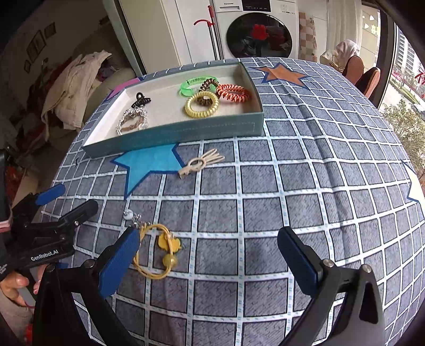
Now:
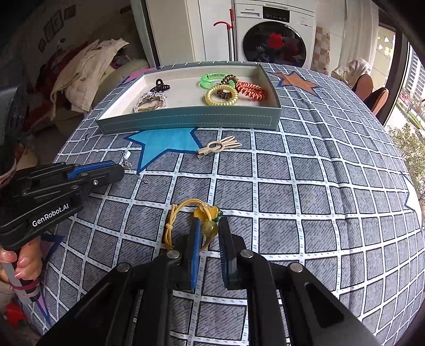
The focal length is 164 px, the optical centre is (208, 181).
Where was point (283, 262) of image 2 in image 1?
[271, 281]
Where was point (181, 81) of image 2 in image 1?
[161, 91]
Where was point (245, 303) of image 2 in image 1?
[235, 321]
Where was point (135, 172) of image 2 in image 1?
[122, 197]
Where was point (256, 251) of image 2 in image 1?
[242, 272]
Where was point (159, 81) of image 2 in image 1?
[140, 95]
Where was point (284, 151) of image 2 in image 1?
[271, 159]
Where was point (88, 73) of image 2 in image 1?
[76, 89]
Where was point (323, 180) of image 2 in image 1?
[314, 186]
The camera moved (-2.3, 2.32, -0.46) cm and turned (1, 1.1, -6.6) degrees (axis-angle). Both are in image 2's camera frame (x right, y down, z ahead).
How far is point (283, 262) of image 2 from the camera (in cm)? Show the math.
In image 1: (271, 281)
Lens distortion: too large to triangulate
Estimated depth ≈ 11.6 cm
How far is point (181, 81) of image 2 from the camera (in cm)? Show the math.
In image 1: (161, 91)
Lens distortion: too large to triangulate
Estimated depth ≈ 32.8 cm
